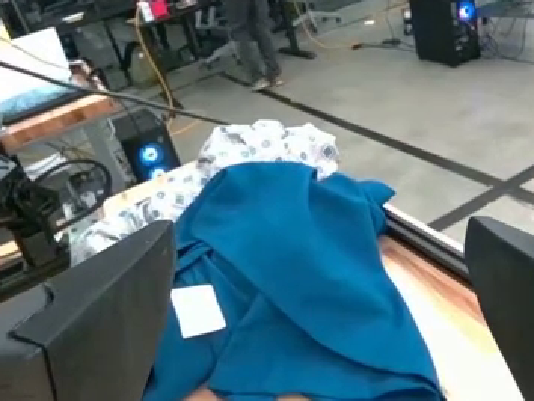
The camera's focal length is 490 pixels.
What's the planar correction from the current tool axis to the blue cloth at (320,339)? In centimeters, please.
right by 2.0 cm and down by 23.8 cm
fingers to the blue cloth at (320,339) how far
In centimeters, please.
approximately 34.9 cm
